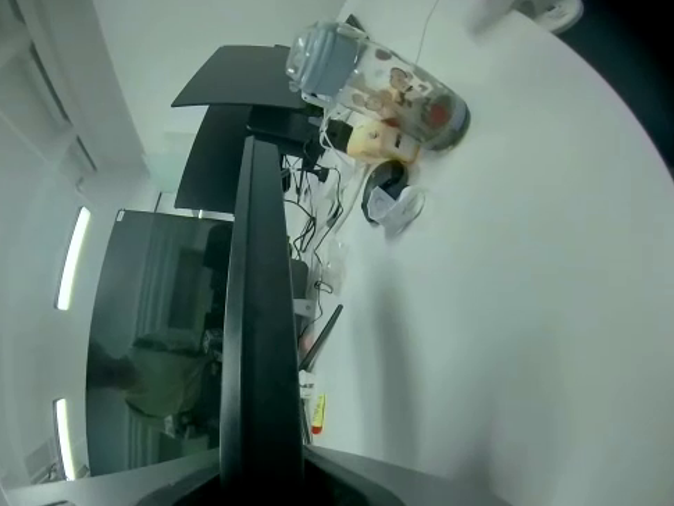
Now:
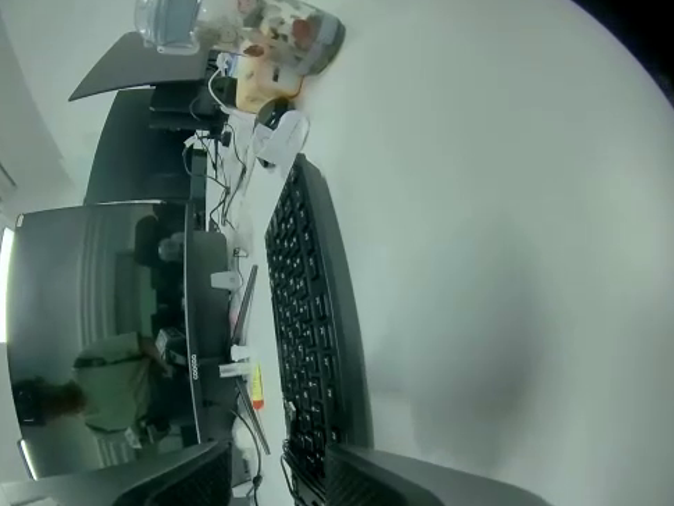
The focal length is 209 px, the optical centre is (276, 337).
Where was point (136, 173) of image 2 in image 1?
[227, 185]
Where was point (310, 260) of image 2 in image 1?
moved
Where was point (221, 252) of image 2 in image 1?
[300, 278]
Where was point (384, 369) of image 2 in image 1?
[452, 432]
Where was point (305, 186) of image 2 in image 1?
moved
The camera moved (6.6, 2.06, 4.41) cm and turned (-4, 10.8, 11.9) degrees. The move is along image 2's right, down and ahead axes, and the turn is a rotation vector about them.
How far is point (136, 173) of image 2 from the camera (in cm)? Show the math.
In image 1: (227, 185)
Lens distortion: too large to triangulate
Depth by eye ≈ 53.8 cm
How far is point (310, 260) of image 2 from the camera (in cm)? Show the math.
In image 1: it moved, so can't triangulate
Depth by eye ≈ 14.8 cm
